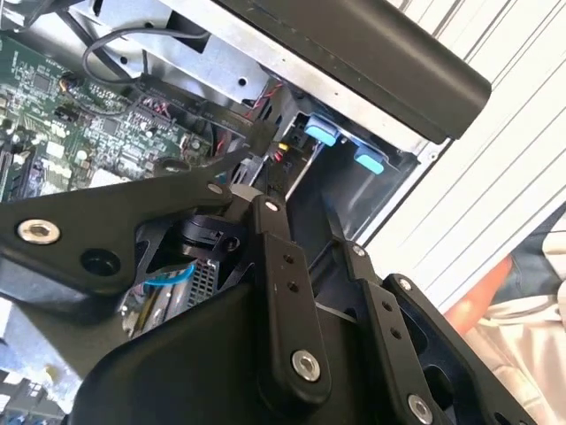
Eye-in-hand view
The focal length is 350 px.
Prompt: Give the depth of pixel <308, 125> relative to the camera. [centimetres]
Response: Around 17.4cm

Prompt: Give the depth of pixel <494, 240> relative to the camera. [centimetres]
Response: Around 43.1cm

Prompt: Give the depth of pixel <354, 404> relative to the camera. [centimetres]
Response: Around 6.9cm

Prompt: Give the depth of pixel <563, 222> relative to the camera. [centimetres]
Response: Around 67.6cm

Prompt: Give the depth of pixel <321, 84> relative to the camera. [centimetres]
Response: Around 15.6cm

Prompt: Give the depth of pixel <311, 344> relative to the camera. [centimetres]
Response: Around 6.9cm

